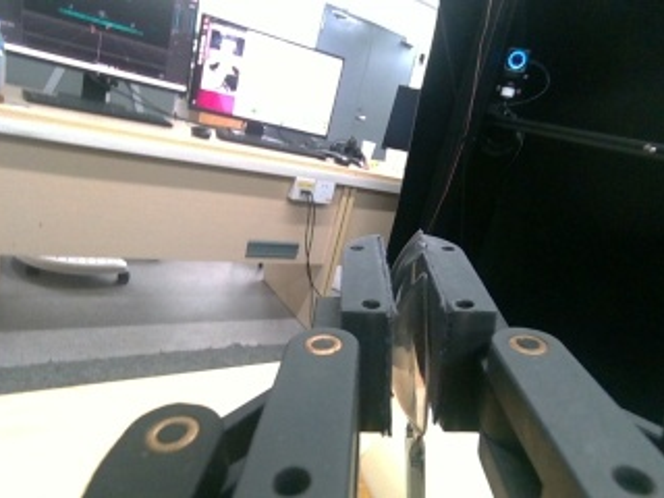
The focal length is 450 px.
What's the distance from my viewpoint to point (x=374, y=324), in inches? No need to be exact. 3 in
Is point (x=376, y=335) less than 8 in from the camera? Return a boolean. True
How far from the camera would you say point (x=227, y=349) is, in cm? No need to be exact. 167 cm
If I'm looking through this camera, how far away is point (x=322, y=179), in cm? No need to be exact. 168 cm
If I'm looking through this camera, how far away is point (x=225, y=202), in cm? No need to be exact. 155 cm
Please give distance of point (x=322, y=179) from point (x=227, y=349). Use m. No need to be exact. 0.72 m
